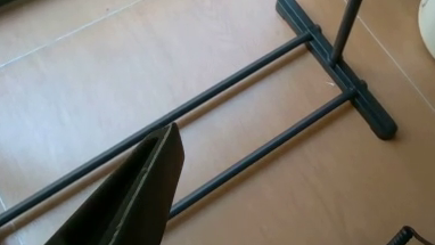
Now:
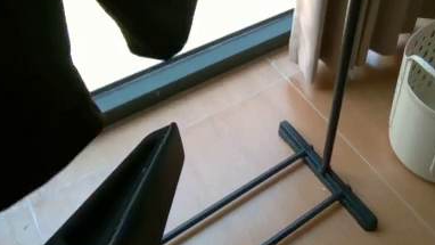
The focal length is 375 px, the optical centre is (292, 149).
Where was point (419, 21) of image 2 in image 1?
out of view
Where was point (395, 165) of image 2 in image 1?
[423, 58]
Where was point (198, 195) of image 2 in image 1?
[172, 86]
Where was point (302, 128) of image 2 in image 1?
[306, 1]
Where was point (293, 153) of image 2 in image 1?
[294, 36]
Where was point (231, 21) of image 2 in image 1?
out of view
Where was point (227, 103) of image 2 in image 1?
out of view
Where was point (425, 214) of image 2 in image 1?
out of view
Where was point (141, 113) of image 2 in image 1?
out of view
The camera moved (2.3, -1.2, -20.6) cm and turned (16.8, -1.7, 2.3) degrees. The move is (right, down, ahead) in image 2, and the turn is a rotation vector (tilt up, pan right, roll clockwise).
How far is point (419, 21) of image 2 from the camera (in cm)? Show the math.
Same point in image 1: out of view, so can't triangulate
Depth by eye ≈ 141.6 cm
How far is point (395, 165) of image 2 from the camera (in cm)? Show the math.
Same point in image 1: (423, 58)
Lens distortion: small
Corrected for the turn = (423, 58) rotated by (-16.8, 1.7, -2.3) degrees = (430, 164)
Shift in x = 430 - 395 = 35 px
Pixels from centre = 430 - 292 = 138 px
Depth = (focal length × move right - pixels from centre × move ahead) / shift = (375 × 2.3 - 138 × (-20.6)) / 35 = (862.5 - (-2842.8)) / 35 = 3705.3 / 35 = 105.9 cm
